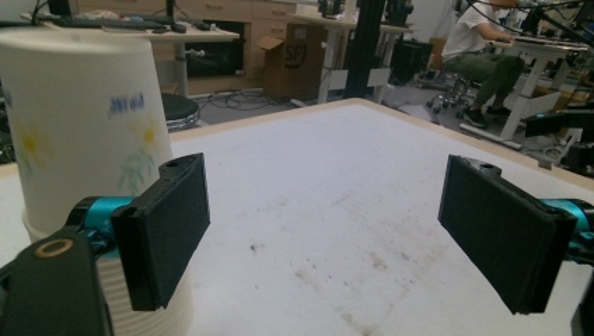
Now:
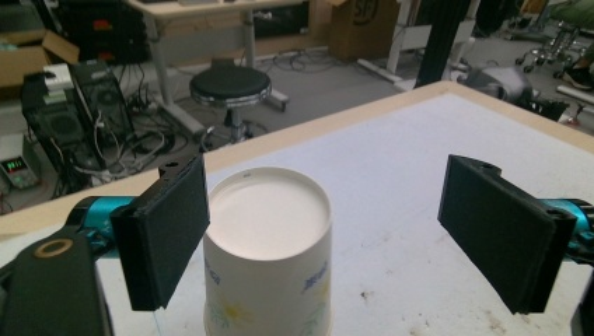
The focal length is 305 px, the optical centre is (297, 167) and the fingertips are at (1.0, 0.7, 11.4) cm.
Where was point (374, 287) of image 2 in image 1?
[265, 241]
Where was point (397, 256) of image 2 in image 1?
[291, 217]
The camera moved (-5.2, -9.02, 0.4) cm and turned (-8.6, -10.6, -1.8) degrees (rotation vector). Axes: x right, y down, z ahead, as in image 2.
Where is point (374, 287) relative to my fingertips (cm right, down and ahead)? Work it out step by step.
In image 1: (265, 241)
Lens distortion: small
With the camera's turn undone = (265, 241) rotated by (8.6, 10.6, 1.8) degrees = (320, 194)
Parallax in y = 194 - 287 = -93 px
Pixels from centre = 194 - 167 = 27 px
Depth = (focal length · move down - pixels from centre · move ahead) / parallax = (305 · (-9.02) - 27 · 0.4) / (-93) = (-2751.1 - 10.8) / (-93) = -2761.9 / (-93) = 29.7 cm
Right of the camera ≈ 7.6 cm
Down from the camera ≈ 11.8 cm
From the fingertips = (right, down, depth) - fingertips = (7.6, 11.8, 29.7) - (1.0, 0.7, 11.4) = (6.6, 11.1, 18.3) cm
Would the fingertips close on that exact spot? no
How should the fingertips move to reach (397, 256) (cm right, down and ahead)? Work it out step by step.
In image 1: (291, 217)
Lens distortion: small
With the camera's turn undone = (291, 217) rotated by (8.6, 10.6, 1.8) degrees = (347, 172)
Parallax in y = 172 - 256 = -84 px
Pixels from centre = 172 - 167 = 5 px
Depth = (focal length · move down - pixels from centre · move ahead) / parallax = (305 · (-9.02) - 5 · 0.4) / (-84) = (-2751.1 - 2) / (-84) = -2753.1 / (-84) = 32.8 cm
Right of the camera = (x - centre x) · depth / focal length = (397 - 297) · 32.8 / 305 = 10.8 cm
Down from the camera = (y - centre y) · depth / focal length = (256 - 167) · 32.8 / 305 = 9.6 cm
From the fingertips = (right, down, depth) - fingertips = (10.8, 9.6, 32.8) - (1.0, 0.7, 11.4) = (9.8, 8.9, 21.4) cm
Would the fingertips close on that exact spot? no
